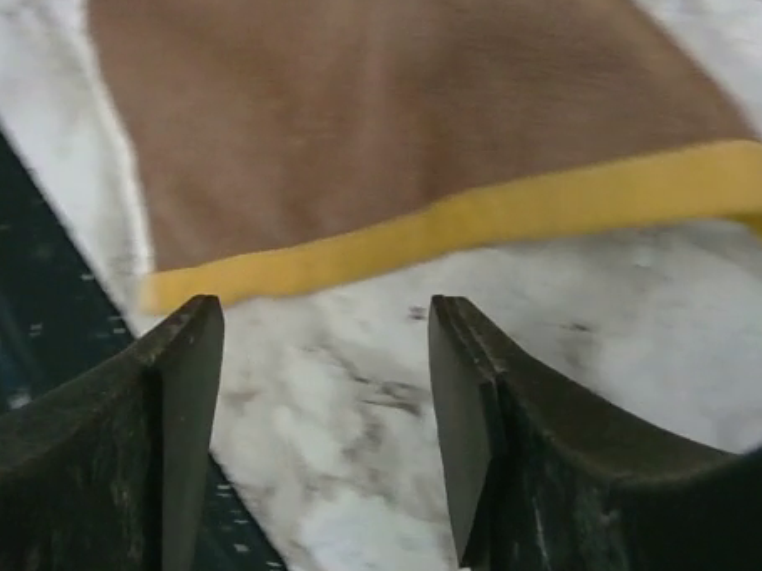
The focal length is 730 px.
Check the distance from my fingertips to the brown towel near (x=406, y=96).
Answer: I'd put it at 8.5 centimetres.
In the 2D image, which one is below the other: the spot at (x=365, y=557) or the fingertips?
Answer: The spot at (x=365, y=557) appears below the fingertips in the 2D image.
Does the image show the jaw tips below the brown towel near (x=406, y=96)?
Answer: Yes.
